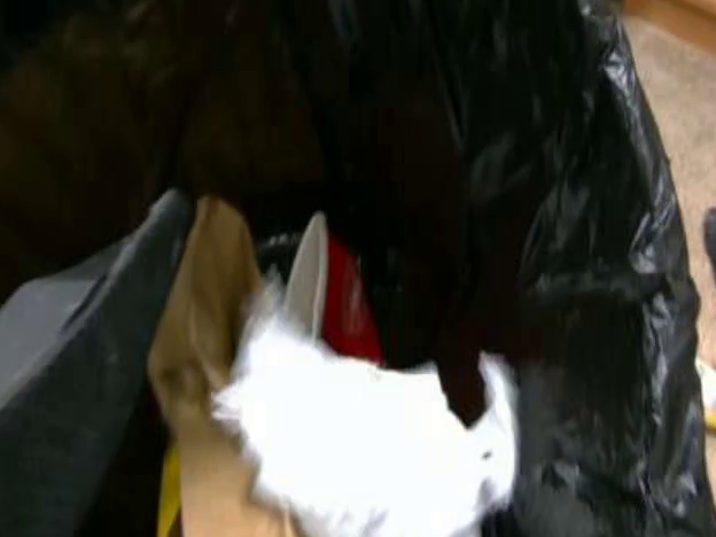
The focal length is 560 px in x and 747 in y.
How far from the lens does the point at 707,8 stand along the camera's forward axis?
87.0 cm

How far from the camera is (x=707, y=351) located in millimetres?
511

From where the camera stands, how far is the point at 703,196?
66.5 cm

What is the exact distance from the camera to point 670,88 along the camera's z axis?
0.825 metres
